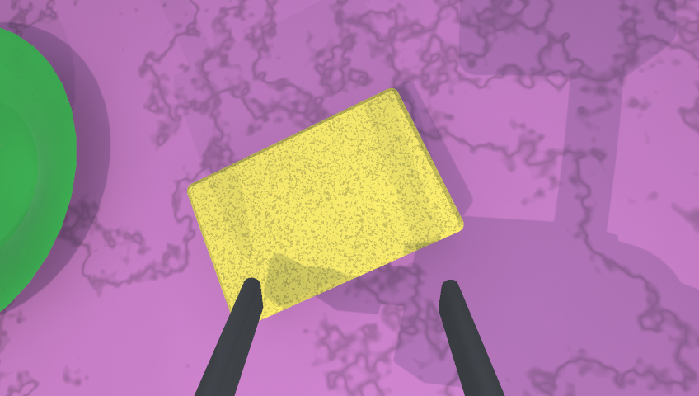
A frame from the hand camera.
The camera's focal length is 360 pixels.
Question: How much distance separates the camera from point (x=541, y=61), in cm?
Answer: 15.8 centimeters.

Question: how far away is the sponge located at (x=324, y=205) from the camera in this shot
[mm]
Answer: 136 millimeters.

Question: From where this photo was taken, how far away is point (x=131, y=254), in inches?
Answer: 6.8 inches.

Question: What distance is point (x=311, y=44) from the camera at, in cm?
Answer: 17.4 centimeters.

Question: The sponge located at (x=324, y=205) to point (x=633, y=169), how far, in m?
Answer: 0.127 meters.

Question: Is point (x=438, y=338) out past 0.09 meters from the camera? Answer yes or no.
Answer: Yes.

